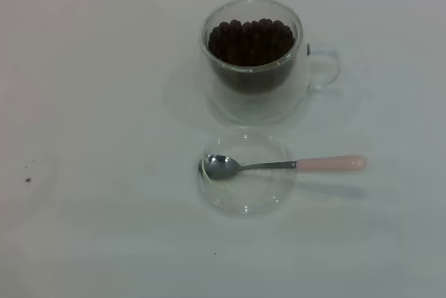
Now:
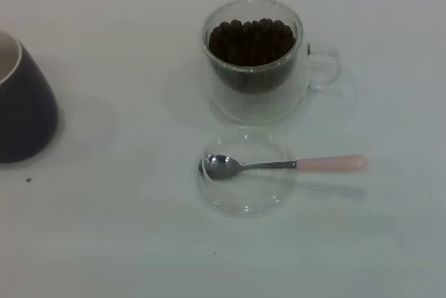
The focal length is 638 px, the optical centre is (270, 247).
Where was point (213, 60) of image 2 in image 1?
[212, 60]
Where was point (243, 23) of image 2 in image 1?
[242, 23]
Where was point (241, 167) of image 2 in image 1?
[241, 168]
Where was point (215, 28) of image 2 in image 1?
[214, 29]
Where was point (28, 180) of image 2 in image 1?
[28, 180]
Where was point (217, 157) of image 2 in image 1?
[216, 157]
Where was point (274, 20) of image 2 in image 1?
[273, 20]
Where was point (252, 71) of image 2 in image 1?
[252, 71]
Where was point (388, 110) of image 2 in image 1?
[388, 110]
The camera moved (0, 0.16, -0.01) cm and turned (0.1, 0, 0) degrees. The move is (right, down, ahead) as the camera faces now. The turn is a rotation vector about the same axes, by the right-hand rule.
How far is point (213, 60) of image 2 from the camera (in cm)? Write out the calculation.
Same point in image 1: (212, 60)
Lens distortion: small
Corrected for the turn = (212, 60) rotated by (-0.1, 0, 0) degrees = (212, 61)
Shift in x = 212 - 213 = -1 px, too small to triangulate
Depth ≈ 53.8 cm
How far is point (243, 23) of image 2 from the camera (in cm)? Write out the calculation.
Same point in image 1: (242, 23)
Lens distortion: small
Corrected for the turn = (242, 23) rotated by (-0.1, 0, 0) degrees = (242, 24)
Shift in x = 242 - 243 = -1 px, too small to triangulate
Depth ≈ 56.2 cm
